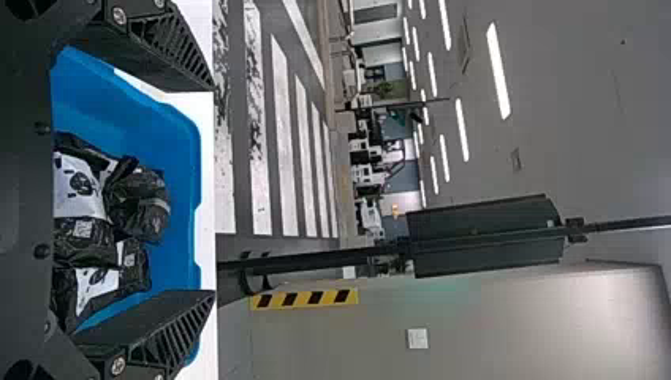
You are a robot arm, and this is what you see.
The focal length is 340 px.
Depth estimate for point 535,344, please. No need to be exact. around 2.2 metres
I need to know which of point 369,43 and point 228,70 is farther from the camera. point 369,43
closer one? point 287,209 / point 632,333 point 632,333
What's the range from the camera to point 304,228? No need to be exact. around 4.3 metres
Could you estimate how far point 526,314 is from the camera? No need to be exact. around 2.2 metres
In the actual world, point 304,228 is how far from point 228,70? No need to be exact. around 2.3 metres
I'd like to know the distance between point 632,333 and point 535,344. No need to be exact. around 0.6 metres
